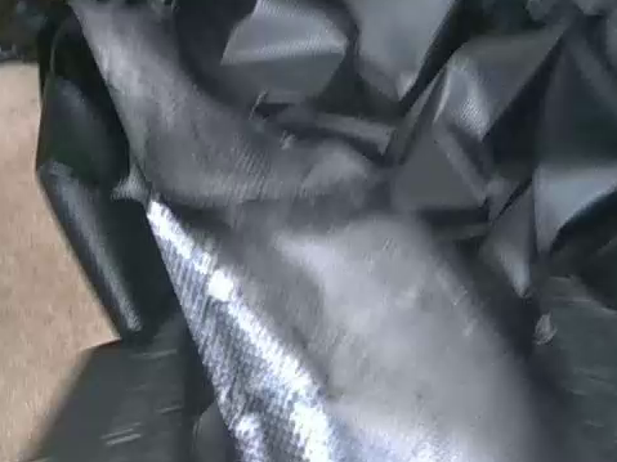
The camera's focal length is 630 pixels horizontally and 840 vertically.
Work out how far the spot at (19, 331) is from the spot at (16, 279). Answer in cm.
5.3
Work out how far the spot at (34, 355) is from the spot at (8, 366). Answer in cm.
2.2
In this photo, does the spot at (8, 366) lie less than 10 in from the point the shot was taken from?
Nope
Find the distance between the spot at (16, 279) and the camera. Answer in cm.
62.1
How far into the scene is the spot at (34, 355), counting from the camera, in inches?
22.6
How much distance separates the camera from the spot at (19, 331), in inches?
23.1
